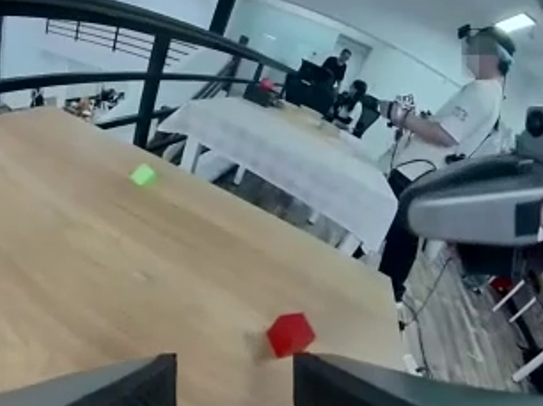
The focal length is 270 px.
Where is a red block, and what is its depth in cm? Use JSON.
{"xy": [291, 334], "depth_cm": 23.0}
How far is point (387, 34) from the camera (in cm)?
370.8
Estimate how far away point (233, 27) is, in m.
4.989
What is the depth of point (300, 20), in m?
4.502
